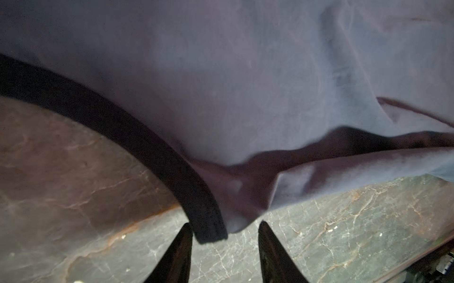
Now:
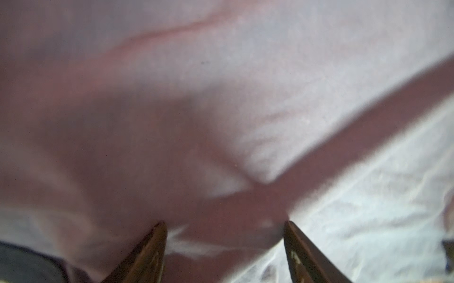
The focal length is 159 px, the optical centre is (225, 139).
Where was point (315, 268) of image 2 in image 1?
on the gripper
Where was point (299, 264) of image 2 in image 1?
on the gripper
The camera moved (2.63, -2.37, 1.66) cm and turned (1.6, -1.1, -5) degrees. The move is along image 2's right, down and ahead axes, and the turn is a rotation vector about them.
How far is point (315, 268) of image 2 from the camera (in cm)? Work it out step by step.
Same point in image 1: it moves with the camera, so can't triangulate
Estimated depth: about 6.4 cm
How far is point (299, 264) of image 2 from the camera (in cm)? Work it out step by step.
Same point in image 1: it moves with the camera, so can't triangulate
Estimated depth: about 8.0 cm
